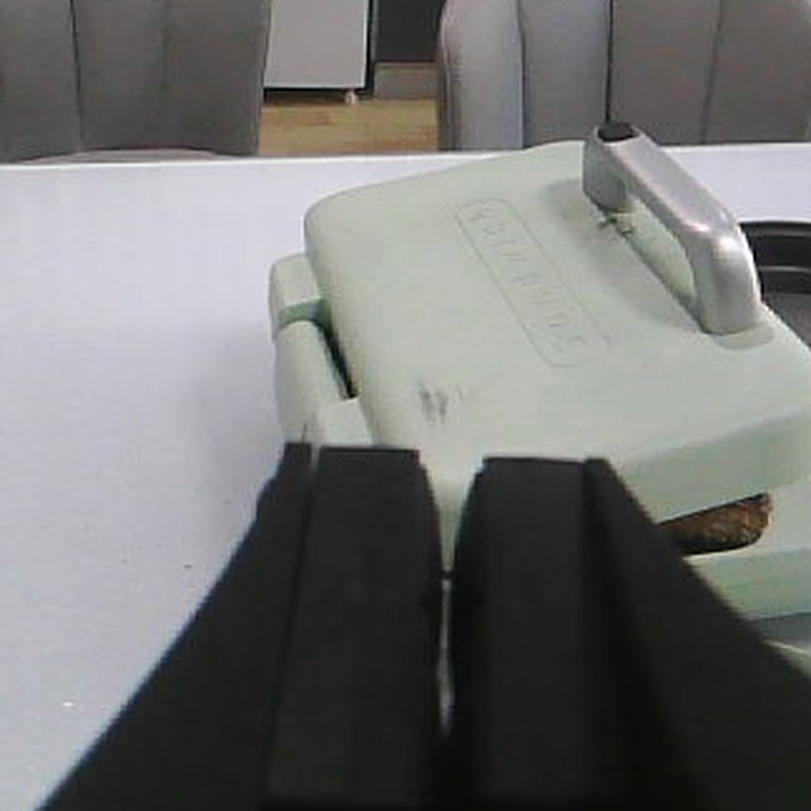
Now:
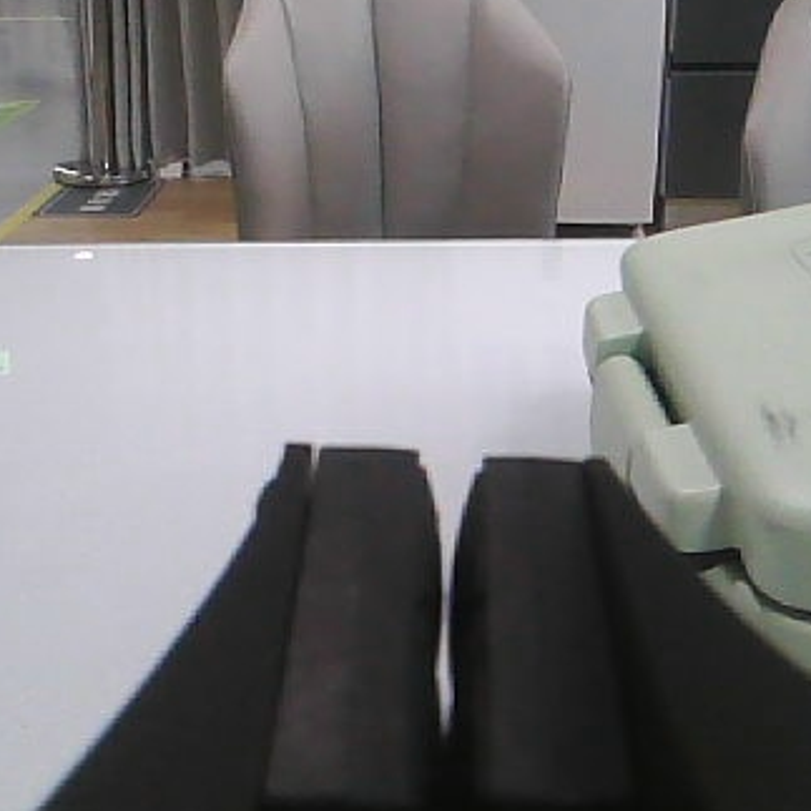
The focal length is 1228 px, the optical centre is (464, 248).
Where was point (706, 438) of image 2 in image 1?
[371, 414]
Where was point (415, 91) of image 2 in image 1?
out of view
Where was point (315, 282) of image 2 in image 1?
[1, 214]
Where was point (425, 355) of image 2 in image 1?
[119, 295]
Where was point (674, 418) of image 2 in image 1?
[348, 390]
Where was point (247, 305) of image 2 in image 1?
out of view
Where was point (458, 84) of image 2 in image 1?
out of view
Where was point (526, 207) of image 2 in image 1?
[230, 89]
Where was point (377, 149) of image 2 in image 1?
[70, 29]
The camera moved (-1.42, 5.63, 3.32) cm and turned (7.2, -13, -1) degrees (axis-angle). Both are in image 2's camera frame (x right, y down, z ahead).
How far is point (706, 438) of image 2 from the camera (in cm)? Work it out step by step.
Same point in image 1: (371, 414)
Lens distortion: small
Without the rotation = (371, 414) rotated by (-7.2, 13, 1) degrees = (648, 578)
Shift in y = 578 − 438 = 140 px
Pixels from centre = 578 − 248 = 330 px
Depth = (focal length × move down − pixels from centre × move ahead) / shift = (1228 × 5.63 − 330 × 3.32) / 140 = (6913.64 − 1095.6) / 140 = 5818.04 / 140 = 41.6 cm
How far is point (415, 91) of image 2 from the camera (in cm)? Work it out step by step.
Same point in image 1: out of view, so can't triangulate
Depth ≈ 176.5 cm
